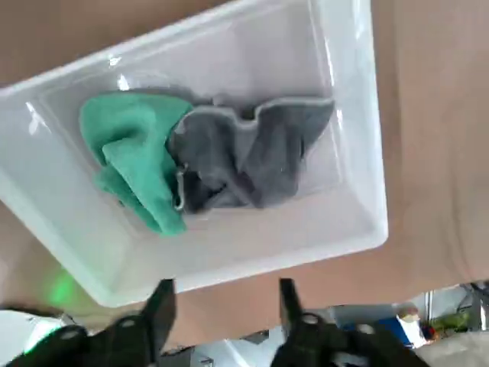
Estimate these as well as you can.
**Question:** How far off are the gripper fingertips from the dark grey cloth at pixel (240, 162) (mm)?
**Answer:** 170

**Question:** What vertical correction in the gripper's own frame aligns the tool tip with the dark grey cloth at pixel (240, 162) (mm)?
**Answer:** 60 up

